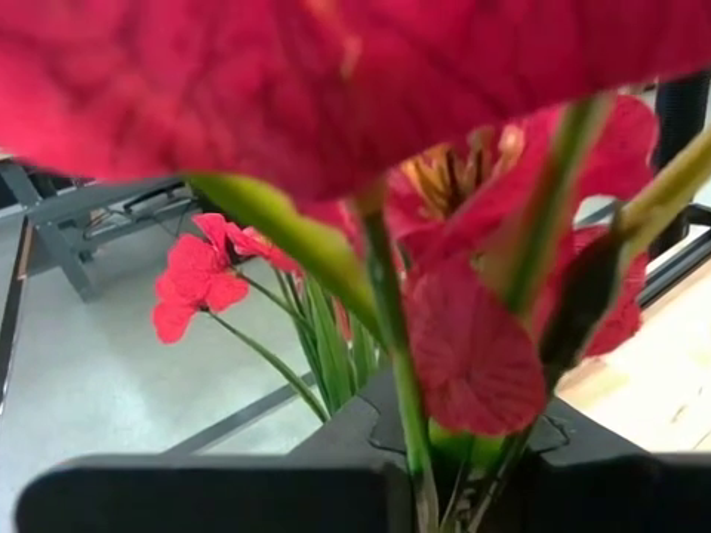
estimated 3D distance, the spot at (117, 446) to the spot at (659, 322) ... 177 centimetres
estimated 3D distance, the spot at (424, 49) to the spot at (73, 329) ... 277 centimetres
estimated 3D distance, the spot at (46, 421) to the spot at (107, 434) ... 31 centimetres
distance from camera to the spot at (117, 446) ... 170 centimetres
